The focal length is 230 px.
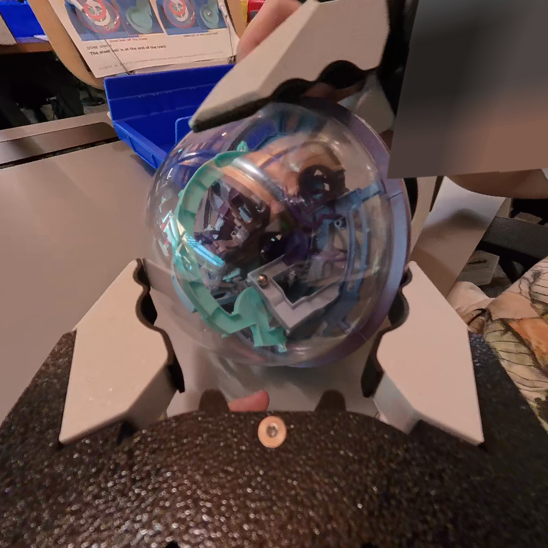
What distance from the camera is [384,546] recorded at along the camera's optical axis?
0.04 meters

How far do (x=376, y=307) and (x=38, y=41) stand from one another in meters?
1.77

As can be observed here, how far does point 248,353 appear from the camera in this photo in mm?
115

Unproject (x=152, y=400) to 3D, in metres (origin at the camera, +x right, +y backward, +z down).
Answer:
(-0.033, -0.062, 0.034)

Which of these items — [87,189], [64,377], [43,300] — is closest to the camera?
[64,377]

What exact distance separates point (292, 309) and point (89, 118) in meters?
0.67

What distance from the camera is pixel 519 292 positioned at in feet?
0.67

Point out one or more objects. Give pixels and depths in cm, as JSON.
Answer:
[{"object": "blue bin", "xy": [154, 100], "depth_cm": 38.5}, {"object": "grey table", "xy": [59, 222], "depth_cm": 28.3}, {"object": "patterned cloth", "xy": [510, 326], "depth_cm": 19.2}, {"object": "printed sheet", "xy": [148, 32], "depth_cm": 36.5}, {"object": "small steel ball", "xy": [262, 278], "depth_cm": 10.3}, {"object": "maze ball", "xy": [278, 246], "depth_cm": 10.2}]

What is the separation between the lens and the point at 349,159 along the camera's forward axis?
101 mm

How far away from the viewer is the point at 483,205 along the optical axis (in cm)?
35.4

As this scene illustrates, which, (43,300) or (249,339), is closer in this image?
(249,339)

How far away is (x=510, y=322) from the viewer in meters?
0.19

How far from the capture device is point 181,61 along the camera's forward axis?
15.47 inches

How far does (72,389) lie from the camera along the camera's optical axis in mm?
62

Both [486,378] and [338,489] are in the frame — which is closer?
[338,489]

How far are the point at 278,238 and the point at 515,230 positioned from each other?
45.2 centimetres

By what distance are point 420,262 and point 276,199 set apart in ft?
0.79

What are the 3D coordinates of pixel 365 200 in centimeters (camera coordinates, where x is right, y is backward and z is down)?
(4.1, -10.2, -3.3)
